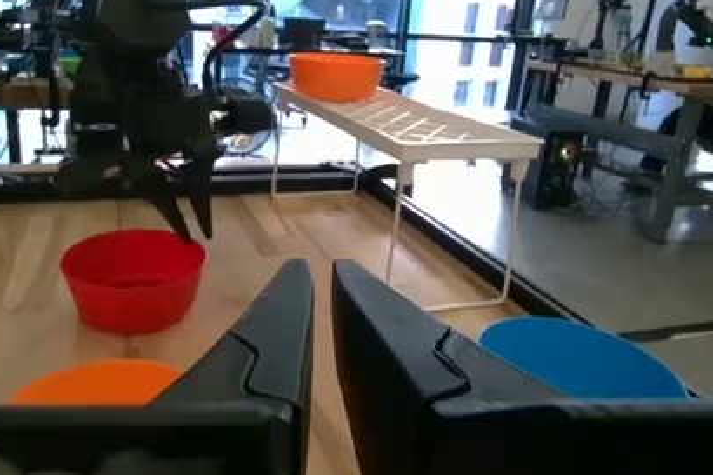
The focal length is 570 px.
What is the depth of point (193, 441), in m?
0.035
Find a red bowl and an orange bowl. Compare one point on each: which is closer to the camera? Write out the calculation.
Red bowl: at (133, 268), depth ≈ 50.9 cm
Orange bowl: at (338, 77), depth ≈ 63.8 cm
Comparison: 50.9 < 63.8
Answer: red bowl
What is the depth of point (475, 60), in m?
4.400
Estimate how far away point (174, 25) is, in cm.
40.6
